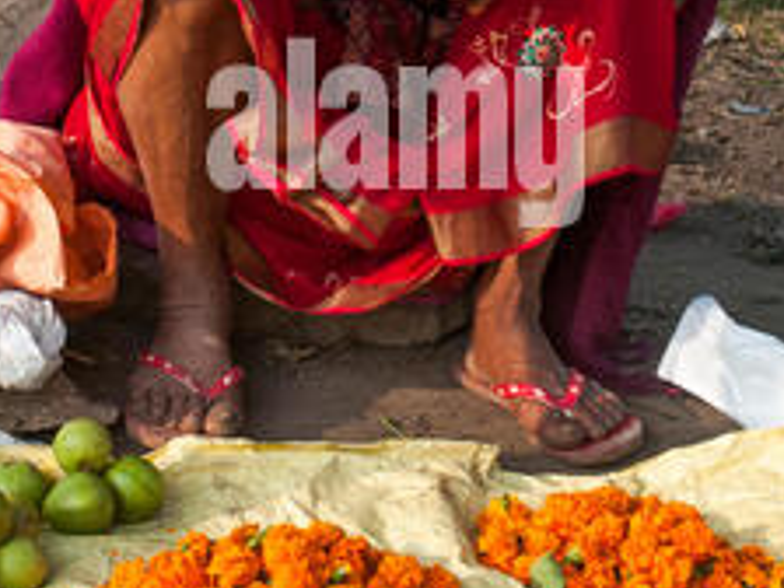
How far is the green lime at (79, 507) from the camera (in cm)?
259.0
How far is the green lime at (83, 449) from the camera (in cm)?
271.4
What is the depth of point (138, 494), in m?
2.65
